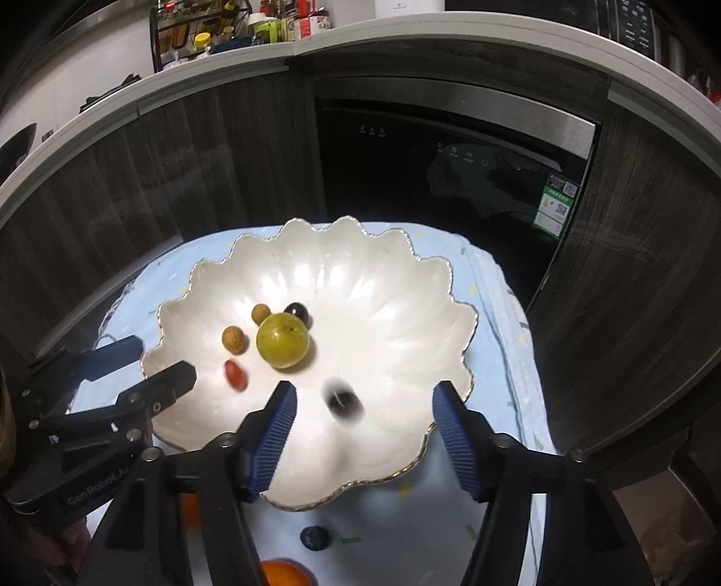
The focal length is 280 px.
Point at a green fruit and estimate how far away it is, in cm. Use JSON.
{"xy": [281, 341], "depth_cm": 22.1}
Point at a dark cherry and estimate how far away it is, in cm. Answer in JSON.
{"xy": [296, 306], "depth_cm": 26.6}
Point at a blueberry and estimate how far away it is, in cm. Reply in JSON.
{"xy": [316, 537], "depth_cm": 14.5}
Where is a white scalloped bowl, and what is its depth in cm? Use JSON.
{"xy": [389, 328], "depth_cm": 26.8}
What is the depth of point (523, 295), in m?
0.410
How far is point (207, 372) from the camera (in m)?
0.235
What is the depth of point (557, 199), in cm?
27.9
